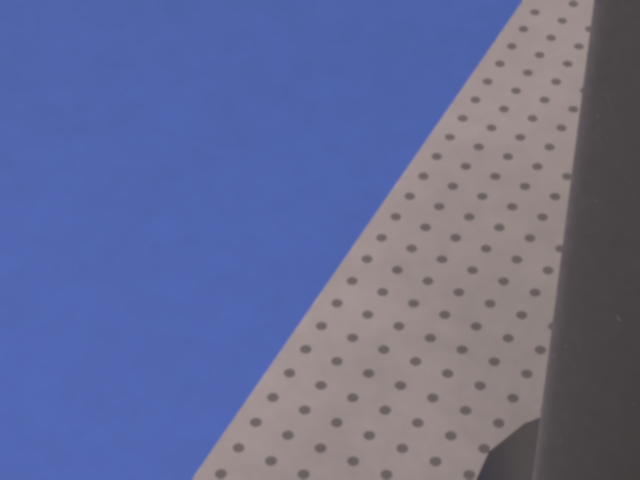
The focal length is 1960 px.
- What is the depth separation between point x=345, y=283 and point x=9, y=475, the farther of the two? Roughly is fine.
- 1059 mm
- What is the depth separation between point x=617, y=131 and point x=560, y=455, the farther of the two? Roughly is fine.
- 118 mm
- What is the depth separation between point x=467, y=108 and point x=199, y=342, the farther of the two? Roughly is fine.
- 1093 mm
- Give the depth of point x=561, y=158 relative to the camera. Roughly is fine.
- 1162 mm
- How far apart, point to point, are point x=199, y=342 and point x=345, y=283? Roughly is fine.
- 1207 mm
